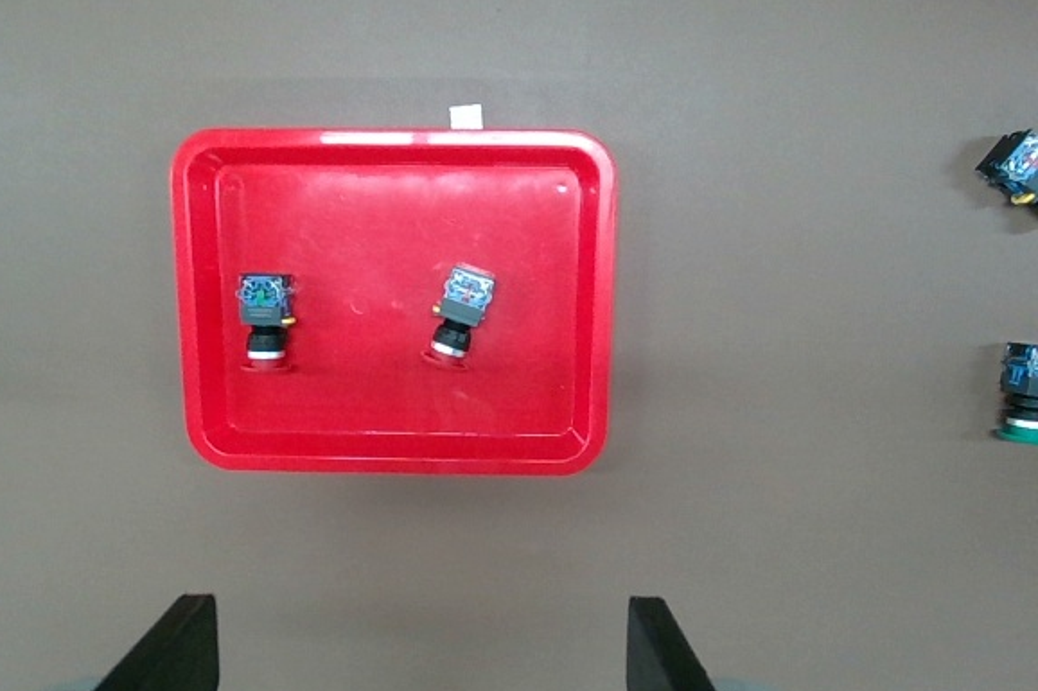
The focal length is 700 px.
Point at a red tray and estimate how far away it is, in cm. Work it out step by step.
Position in the image: (365, 216)
Opposite edges: (181, 300), (612, 303)
Size in pixels = sqrt((612 - 181)**2 + (303 - 300)**2) = 431 px
Real size ~ 32.7 cm
Depth = focal length * real size / size in pixels = 700 * 32.7 / 431 = 53.1 cm
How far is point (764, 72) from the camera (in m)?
0.52
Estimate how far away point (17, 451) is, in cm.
58.1
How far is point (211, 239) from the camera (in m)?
0.54
